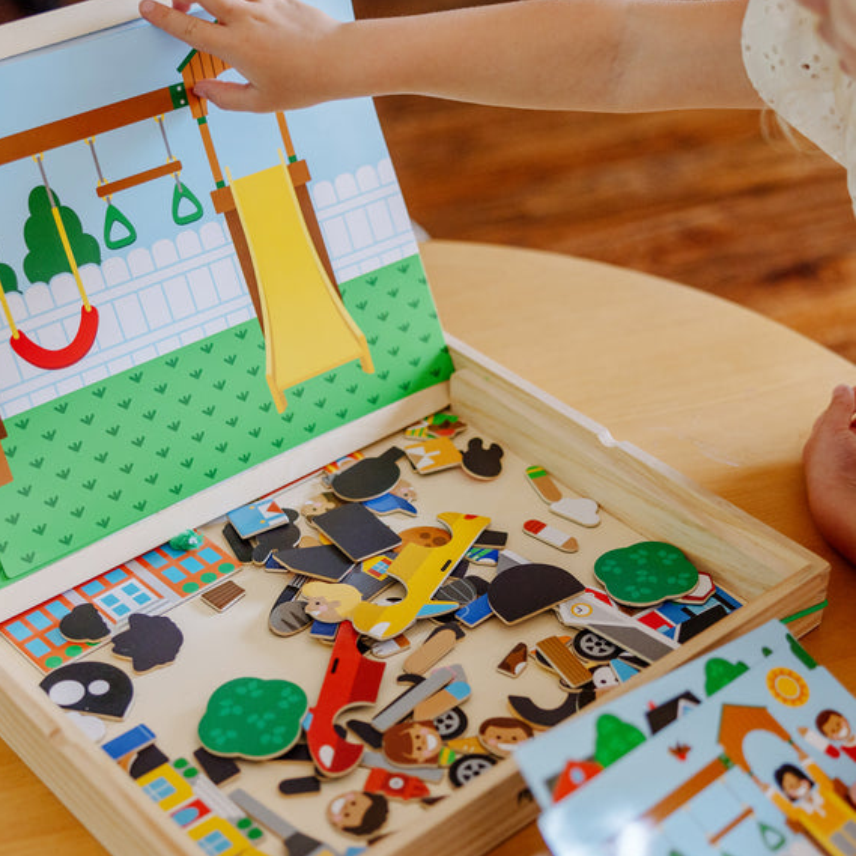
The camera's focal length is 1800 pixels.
[request] What distance is the wooden magnetic play set seen at (224, 470) from the camera at?
[reply] ~914 mm.
[request] Estimate, in the real 3D scene, the distance from the wooden magnetic play set seen at (224, 470) to the magnetic piece seen at (340, 697).
[reply] ~159 mm.
